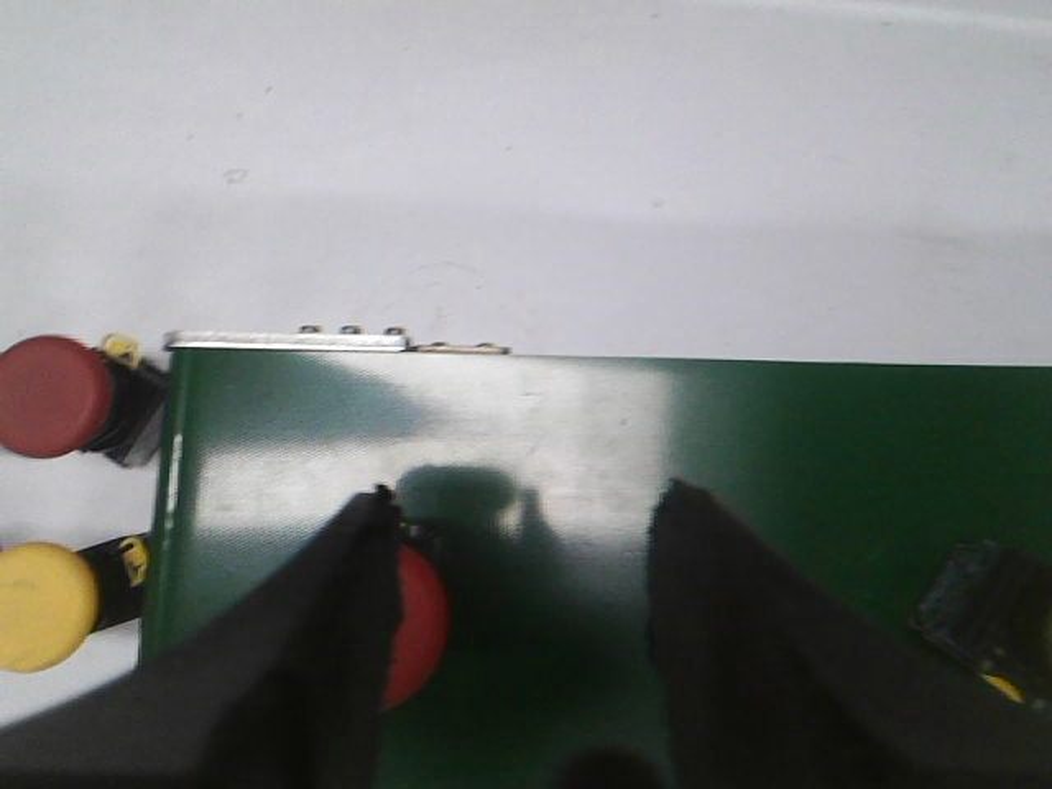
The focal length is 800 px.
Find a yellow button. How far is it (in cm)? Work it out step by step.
Location: (50, 592)
Edges: (49, 544), (49, 666)
Size in pixels = 666 - 544 = 122 px
True size ≈ 3.5 cm
Depth = focal length * true size / size in pixels = 800 * 3.5 / 122 = 23.0 cm
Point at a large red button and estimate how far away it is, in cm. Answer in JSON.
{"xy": [418, 645], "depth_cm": 21.1}
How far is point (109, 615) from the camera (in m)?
0.268
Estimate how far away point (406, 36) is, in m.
0.355
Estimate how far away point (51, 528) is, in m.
0.312
